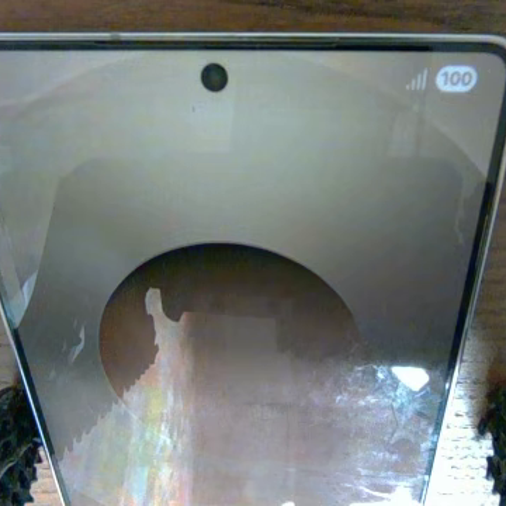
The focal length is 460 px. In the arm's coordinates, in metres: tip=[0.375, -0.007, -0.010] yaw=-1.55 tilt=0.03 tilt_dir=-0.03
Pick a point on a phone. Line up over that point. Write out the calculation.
Phone: pixel (225, 253)
Going straight down, the gripper lands at: (273, 415)
Error right in the picture ≈ -0.008 m
Error up in the picture ≈ 0.039 m
Picture right, in the arm's axes = (cos(yaw), sin(yaw)) = (cos(-1.55), sin(-1.55)) = (0.021, -1.000)
Picture up, in the arm's axes = (-sin(yaw), cos(yaw)) = (1.000, 0.021)
Move = error right × picture right + error up × picture up = -0.008 × (0.021, -1.000) + 0.039 × (1.000, 0.021) = (0.039, 0.009) m
Goal = tip + move = (0.375, -0.007) + (0.039, 0.009) = (0.414, 0.002) m
Distance to move = √(0.039² + 0.009²) = 0.040 m
Lined up already (within 0.02 m)? 0.040 ≥ 0.02, so no
